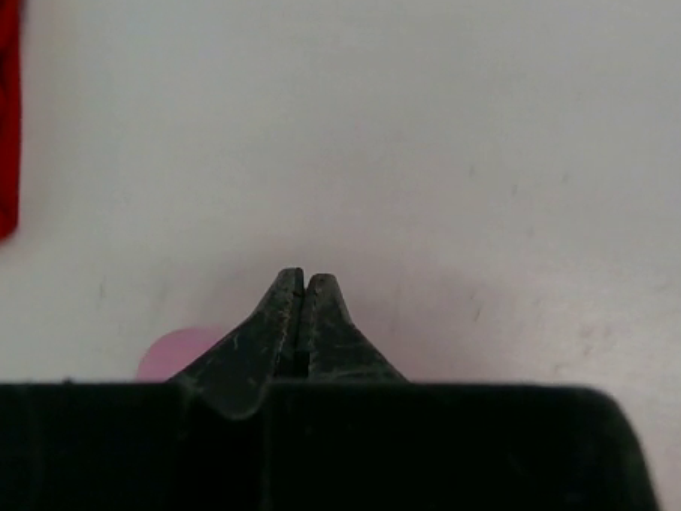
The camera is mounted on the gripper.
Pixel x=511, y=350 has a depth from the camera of 23.2cm.
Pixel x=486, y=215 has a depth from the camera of 24.0cm.
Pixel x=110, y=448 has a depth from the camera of 3.3cm.
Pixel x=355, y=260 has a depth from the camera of 24.9cm.
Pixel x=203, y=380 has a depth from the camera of 8.2cm.
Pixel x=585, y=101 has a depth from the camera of 23.6cm.
